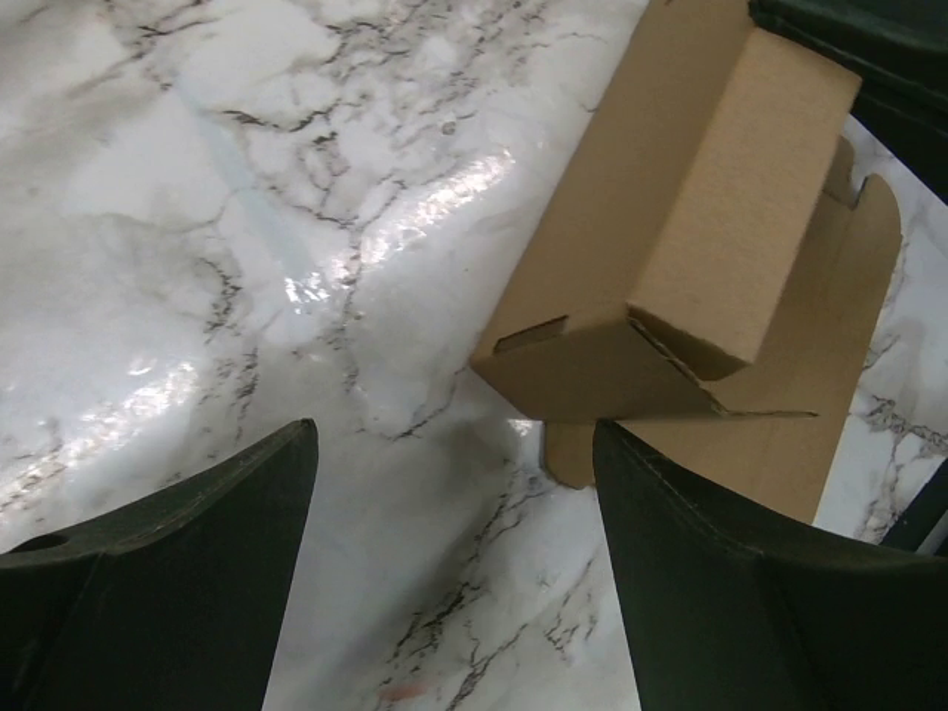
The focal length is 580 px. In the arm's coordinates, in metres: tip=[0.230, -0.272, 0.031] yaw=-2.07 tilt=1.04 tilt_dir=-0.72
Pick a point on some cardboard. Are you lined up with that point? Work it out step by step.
Cardboard: at (637, 310)
Going straight down, the gripper lands at: (434, 435)
Error right in the image ≈ 0.010 m
Error up in the image ≈ 0.020 m
Image right, in the arm's axes = (cos(yaw), sin(yaw)) = (cos(-2.07), sin(-2.07)) = (-0.479, -0.878)
Image up, in the arm's axes = (-sin(yaw), cos(yaw)) = (0.878, -0.479)
Move = error right * image right + error up * image up = 0.010 * (-0.479, -0.878) + 0.020 * (0.878, -0.479) = (0.013, -0.018) m
New position = tip + move = (0.230, -0.272) + (0.013, -0.018) = (0.243, -0.290) m
Distance to move = sqrt(0.013^2 + (-0.018)^2) = 0.022 m
Lined up (within 0.02 m)? 0.022 >= 0.02, so no
